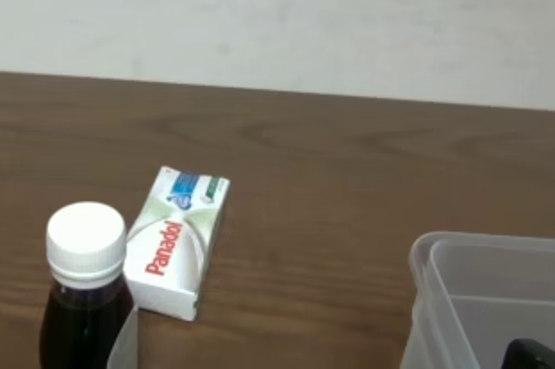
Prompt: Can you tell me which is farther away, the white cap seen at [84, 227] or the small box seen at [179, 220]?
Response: the small box

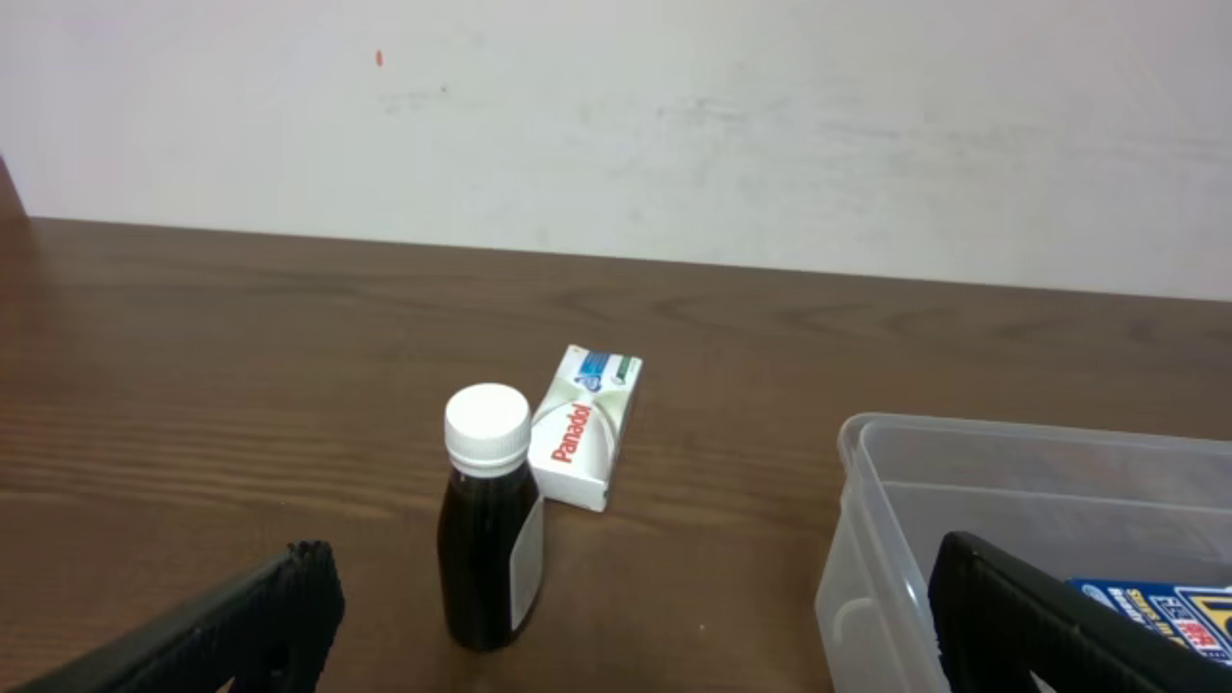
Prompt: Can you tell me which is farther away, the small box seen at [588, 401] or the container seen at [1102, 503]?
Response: the small box

